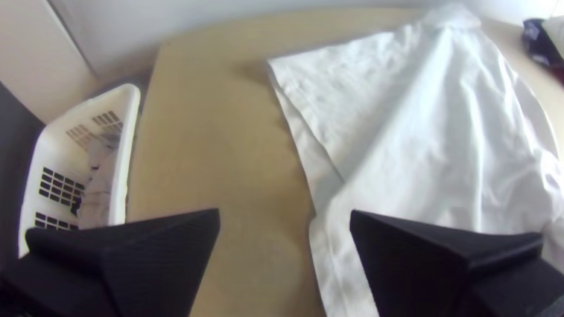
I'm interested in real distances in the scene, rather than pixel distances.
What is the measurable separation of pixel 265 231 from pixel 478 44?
0.593 metres

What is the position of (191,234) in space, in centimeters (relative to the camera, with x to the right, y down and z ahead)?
(-3.1, 2.6, 8.1)

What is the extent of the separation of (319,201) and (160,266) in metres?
0.274

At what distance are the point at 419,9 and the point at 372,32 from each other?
0.657ft

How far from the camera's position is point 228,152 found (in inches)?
14.48

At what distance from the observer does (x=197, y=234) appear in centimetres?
8.6

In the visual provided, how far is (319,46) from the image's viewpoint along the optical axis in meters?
0.449

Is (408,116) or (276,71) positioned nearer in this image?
(408,116)

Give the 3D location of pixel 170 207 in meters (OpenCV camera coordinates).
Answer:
(-0.158, 0.070, 0.338)

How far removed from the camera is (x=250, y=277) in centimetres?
28.9

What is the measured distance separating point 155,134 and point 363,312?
0.406 meters

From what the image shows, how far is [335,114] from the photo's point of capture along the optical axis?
37.6 centimetres

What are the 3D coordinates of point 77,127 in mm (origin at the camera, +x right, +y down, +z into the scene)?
(-514, -73, 494)

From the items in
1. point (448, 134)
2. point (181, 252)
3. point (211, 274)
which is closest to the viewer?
point (181, 252)

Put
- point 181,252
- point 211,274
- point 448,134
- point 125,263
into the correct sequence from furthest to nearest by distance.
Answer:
point 448,134
point 211,274
point 181,252
point 125,263

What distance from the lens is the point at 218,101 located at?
0.412 meters

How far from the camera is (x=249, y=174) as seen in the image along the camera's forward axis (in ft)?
1.147

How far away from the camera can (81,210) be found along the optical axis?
1.466ft

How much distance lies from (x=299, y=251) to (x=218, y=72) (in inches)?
13.25

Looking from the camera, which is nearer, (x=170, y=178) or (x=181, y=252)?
(x=181, y=252)

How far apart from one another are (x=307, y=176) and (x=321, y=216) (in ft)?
0.191

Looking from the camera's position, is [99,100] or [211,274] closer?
[211,274]

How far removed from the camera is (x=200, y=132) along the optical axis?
38.9cm
